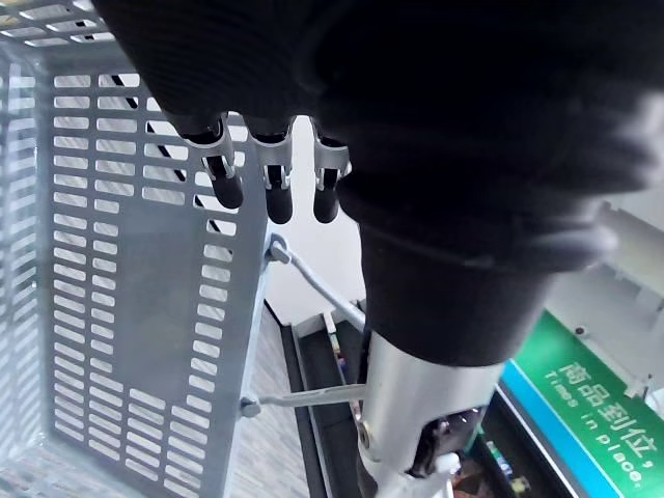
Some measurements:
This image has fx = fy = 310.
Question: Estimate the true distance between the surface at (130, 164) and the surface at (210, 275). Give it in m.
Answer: Just about 0.091 m.

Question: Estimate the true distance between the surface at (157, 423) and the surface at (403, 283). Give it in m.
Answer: Just about 0.232 m.

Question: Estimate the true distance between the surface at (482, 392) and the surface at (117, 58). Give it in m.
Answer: Just about 0.260 m.

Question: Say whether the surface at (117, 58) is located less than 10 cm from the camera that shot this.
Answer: no

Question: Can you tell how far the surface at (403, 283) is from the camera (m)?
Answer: It's roughly 0.128 m from the lens.

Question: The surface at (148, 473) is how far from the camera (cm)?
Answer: The surface at (148, 473) sits about 25.8 cm away.

